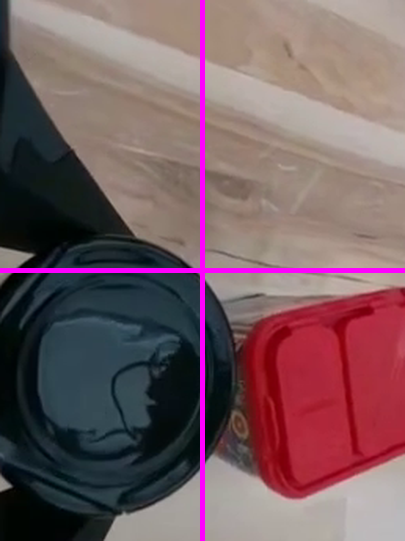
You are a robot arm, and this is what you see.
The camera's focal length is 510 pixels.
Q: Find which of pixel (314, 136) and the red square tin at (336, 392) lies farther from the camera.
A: Pixel (314, 136).
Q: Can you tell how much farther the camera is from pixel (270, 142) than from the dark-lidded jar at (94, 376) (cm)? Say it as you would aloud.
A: Fifteen centimetres.
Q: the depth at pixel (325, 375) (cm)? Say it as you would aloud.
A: Thirteen centimetres.
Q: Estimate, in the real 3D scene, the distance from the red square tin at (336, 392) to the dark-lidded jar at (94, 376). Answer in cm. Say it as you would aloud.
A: Seven centimetres.
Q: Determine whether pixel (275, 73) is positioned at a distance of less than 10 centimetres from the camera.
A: No.
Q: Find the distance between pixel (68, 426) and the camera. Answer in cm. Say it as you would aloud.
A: Eight centimetres.
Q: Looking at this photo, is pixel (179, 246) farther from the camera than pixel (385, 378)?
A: Yes.
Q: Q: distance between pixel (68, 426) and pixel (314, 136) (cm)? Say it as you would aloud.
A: Twenty centimetres.
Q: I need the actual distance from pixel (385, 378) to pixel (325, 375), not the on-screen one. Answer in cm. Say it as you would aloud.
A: Two centimetres.
